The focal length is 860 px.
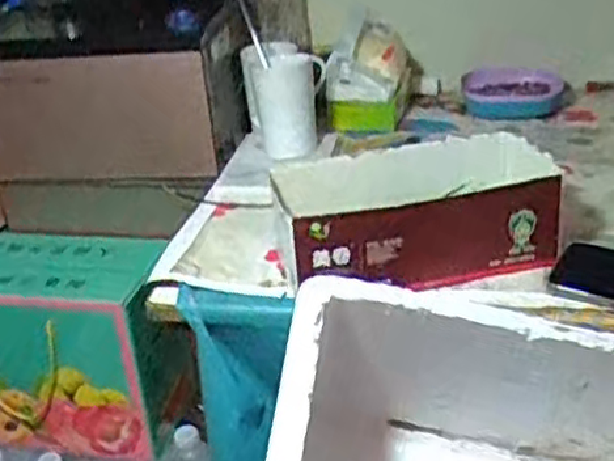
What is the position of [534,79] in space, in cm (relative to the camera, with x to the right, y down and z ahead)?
(31.3, -20.8, 120.0)

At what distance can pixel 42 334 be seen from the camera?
0.997m

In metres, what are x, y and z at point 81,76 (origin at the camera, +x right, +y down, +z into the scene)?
(-0.259, -0.177, 0.986)

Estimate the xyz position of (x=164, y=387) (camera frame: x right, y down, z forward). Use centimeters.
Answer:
(-17.6, 19.4, 106.2)

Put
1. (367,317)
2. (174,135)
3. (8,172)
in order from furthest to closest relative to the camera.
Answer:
(8,172)
(174,135)
(367,317)

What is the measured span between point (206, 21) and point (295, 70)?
12.7 cm

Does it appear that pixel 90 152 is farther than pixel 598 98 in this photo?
No

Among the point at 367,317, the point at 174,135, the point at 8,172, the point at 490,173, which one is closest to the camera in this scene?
the point at 367,317

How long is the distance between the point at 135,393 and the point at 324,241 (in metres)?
0.393

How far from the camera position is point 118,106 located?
39.18 inches

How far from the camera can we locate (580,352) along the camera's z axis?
695mm

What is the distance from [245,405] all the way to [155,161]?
1.077ft

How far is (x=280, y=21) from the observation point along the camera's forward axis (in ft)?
3.983

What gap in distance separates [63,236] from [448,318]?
60.1 centimetres

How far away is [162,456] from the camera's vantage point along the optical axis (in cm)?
111.6

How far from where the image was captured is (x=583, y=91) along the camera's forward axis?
120.8 cm

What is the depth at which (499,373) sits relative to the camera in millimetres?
747

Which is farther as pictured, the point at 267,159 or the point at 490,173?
the point at 267,159

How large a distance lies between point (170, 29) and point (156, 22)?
0.070 ft

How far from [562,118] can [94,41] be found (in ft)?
2.061

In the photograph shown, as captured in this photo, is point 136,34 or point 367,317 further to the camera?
point 136,34

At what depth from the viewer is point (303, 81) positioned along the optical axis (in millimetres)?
1052

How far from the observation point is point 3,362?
1035mm
